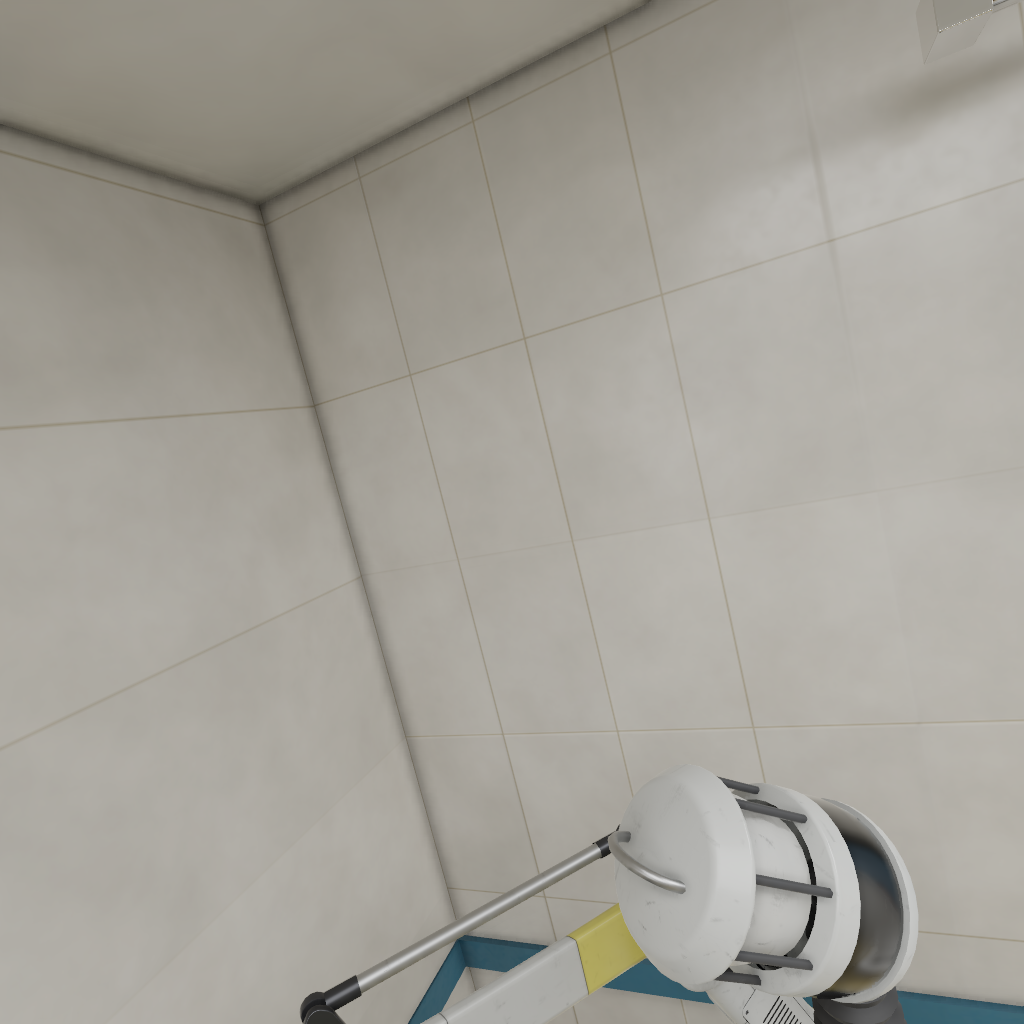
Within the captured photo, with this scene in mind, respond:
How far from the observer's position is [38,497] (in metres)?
0.842

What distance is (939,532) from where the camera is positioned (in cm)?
95.2

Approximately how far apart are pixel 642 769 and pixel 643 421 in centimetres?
66.3

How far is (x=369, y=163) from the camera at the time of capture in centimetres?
119.5

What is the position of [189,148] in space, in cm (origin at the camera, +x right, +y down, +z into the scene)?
(-53.2, -60.0, 105.0)

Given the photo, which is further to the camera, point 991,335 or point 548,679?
point 548,679

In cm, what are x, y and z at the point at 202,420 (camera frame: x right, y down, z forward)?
(-53.3, -15.7, 109.5)

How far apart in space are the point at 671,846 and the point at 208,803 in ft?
2.690

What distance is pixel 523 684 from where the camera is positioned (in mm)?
1288

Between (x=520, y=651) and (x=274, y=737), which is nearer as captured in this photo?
(x=274, y=737)

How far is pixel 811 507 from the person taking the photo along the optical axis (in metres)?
1.014

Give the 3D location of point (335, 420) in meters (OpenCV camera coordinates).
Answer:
(-0.372, -0.193, 1.341)

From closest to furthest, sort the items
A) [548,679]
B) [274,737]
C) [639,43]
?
1. [639,43]
2. [274,737]
3. [548,679]

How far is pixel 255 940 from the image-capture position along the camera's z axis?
3.328 ft

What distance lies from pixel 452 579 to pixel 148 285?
0.744 metres

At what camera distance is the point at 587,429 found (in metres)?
1.132

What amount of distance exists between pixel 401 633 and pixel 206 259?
823 mm

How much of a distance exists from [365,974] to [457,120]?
123.0 centimetres

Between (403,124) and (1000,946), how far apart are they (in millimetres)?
1714

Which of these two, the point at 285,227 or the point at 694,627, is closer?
the point at 694,627

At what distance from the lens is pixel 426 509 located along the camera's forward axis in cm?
129.6

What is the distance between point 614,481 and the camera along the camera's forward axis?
1.131 metres

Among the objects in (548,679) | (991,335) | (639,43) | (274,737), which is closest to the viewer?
(991,335)
